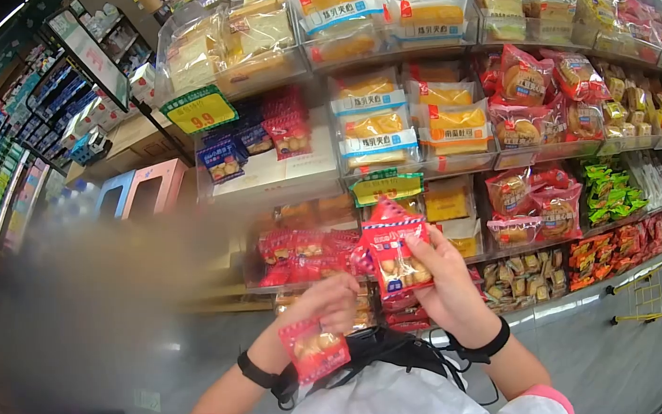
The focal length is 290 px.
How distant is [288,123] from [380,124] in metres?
0.196

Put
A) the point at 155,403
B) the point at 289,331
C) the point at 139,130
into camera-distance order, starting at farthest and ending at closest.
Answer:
1. the point at 155,403
2. the point at 139,130
3. the point at 289,331

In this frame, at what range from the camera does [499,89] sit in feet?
1.498

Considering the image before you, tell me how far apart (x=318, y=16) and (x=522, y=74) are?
1.181 feet

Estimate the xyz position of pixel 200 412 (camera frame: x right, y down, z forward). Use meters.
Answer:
(-0.190, 0.303, 0.322)

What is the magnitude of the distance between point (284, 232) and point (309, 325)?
1.391ft

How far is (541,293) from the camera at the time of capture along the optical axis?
2.186 feet

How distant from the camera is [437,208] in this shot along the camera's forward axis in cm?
64.7

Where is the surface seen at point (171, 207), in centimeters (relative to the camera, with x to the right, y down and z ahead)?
(-40.4, -0.1, 66.7)

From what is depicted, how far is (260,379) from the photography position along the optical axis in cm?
33.5

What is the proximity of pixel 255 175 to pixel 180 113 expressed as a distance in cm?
21.2

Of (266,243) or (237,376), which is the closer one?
(237,376)

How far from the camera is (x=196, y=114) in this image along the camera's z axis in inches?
19.70

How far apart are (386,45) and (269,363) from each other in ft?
1.745

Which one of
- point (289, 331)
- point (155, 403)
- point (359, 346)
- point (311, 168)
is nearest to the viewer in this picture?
point (289, 331)

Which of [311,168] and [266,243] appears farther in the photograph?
[266,243]

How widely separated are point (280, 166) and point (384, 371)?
445 mm

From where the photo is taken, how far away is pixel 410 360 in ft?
1.307

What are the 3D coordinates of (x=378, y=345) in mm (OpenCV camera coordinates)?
(81, 227, 442)

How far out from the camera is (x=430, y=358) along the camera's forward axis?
43.3 cm

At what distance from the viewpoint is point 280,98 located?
590mm

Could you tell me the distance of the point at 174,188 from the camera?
0.685m

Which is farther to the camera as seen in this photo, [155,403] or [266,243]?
[155,403]
